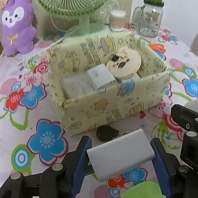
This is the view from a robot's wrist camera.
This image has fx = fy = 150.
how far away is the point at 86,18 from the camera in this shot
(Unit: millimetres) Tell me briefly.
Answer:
The point at 86,18 lies at roughly 409 millimetres from the camera.
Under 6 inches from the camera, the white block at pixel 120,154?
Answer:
yes
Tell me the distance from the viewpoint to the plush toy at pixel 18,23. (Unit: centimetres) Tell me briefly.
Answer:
The depth of the plush toy at pixel 18,23 is 37.4 centimetres.
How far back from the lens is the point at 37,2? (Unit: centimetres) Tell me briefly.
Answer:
Along the camera's viewing axis, the point at 37,2 is 28.7 centimetres out.
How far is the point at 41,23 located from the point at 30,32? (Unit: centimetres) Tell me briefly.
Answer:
The real-world distance between the point at 41,23 and the point at 30,32 is approximately 10.1 centimetres.
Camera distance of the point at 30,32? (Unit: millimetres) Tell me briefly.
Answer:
From the viewpoint of this photo, the point at 30,32 is 413 millimetres away.
